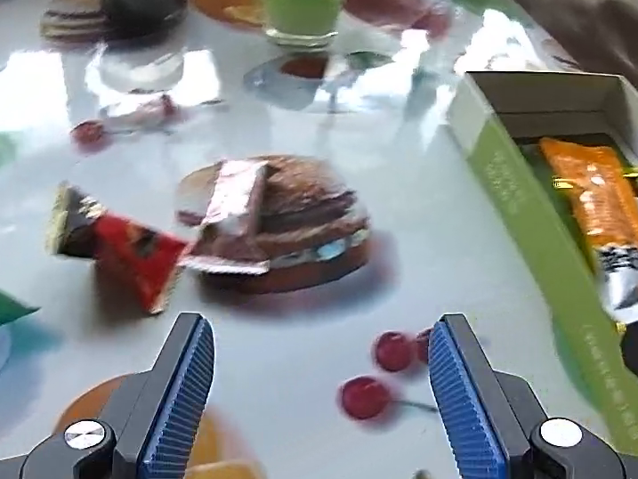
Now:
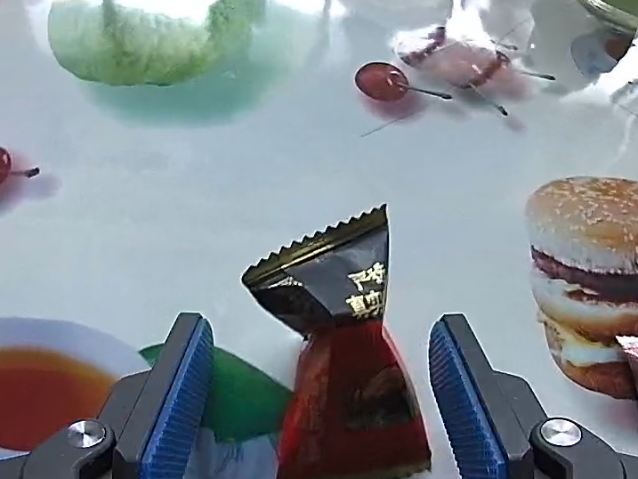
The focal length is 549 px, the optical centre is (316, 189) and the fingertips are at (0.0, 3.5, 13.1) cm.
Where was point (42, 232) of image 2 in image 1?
out of view
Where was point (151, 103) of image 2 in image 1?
out of view
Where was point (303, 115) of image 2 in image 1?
[37, 161]
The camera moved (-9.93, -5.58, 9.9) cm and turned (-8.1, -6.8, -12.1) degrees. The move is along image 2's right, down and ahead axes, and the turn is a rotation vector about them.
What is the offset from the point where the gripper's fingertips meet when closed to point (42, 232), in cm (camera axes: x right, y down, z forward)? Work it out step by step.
Match in image 1: out of view, so can't triangulate
Depth ≈ 13.2 cm
Right of the camera ≈ -7.3 cm
Down from the camera ≈ 1.1 cm
Offset = (right, down, depth) - fingertips = (-7.3, 1.1, 13.2) - (0.0, 3.5, 13.1) = (-7.3, -2.4, 0.1) cm
If I closed now, would that point be between the fingertips? no
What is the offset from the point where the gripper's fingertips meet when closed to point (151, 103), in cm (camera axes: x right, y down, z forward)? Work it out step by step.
Match in image 1: out of view, so can't triangulate
Depth ≈ 16.1 cm
Right of the camera ≈ -5.0 cm
Down from the camera ≈ -2.6 cm
Offset = (right, down, depth) - fingertips = (-5.0, -2.6, 16.1) - (0.0, 3.5, 13.1) = (-5.0, -6.1, 3.0) cm
If I closed now, would that point be between the fingertips? no
